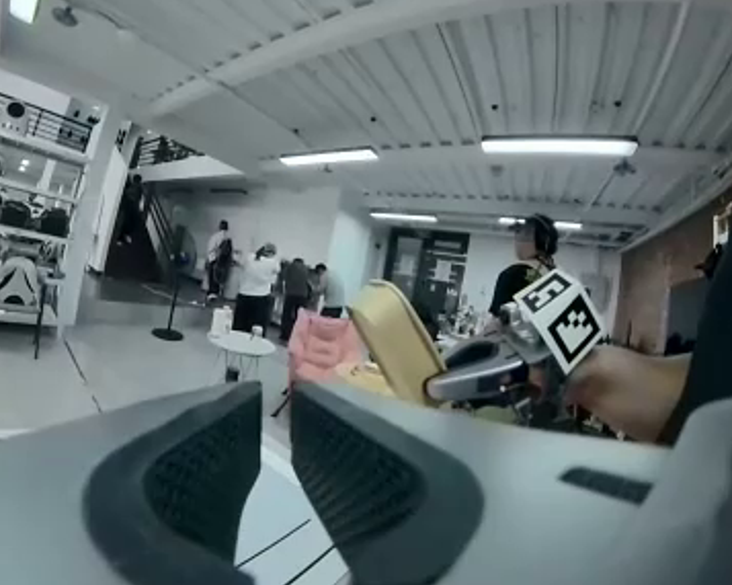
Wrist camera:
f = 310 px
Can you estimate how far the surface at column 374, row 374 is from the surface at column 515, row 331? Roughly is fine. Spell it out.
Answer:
one hundred sixty-six centimetres
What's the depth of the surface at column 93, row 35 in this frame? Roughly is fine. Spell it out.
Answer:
one hundred thirty-five centimetres
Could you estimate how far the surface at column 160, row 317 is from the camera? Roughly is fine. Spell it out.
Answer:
three hundred forty-eight centimetres
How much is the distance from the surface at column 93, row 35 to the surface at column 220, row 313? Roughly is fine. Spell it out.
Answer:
two hundred sixty-six centimetres
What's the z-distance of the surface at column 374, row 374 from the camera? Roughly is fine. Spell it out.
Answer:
one hundred ninety-four centimetres
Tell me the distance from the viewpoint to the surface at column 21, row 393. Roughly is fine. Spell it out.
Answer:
one hundred twenty-two centimetres
